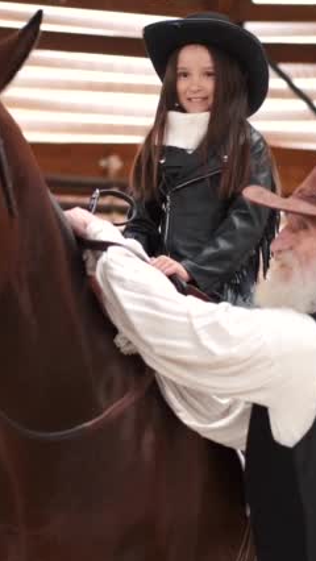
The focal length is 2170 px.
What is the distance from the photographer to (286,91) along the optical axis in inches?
907

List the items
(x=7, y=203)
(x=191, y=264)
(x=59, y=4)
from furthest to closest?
(x=59, y=4) > (x=191, y=264) > (x=7, y=203)

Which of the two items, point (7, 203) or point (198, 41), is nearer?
point (7, 203)

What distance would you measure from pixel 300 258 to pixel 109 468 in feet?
2.23

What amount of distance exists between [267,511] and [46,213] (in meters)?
0.87

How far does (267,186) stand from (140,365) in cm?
100

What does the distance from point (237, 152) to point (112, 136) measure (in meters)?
17.2

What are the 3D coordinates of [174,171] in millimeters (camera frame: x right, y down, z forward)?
(47, -313, 6246)

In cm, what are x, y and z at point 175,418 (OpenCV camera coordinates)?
(4, 35, 546)

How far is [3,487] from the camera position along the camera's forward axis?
5.26 meters

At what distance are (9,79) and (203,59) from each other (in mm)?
1660

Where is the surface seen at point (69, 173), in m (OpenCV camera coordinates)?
(-0.92, -1.11, 22.47)

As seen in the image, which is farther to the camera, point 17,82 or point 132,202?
point 17,82

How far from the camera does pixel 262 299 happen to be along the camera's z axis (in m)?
5.30

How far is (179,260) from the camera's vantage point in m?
6.24

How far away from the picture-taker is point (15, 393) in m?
5.08

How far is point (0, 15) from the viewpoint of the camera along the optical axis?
73.3ft

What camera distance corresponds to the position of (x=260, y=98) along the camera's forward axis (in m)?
6.40

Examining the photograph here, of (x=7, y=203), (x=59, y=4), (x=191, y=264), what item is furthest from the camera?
(x=59, y=4)

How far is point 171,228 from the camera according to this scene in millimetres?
6255

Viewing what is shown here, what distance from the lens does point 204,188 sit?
6.17m

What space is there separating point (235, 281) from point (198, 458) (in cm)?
86

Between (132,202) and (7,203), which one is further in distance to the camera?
(132,202)
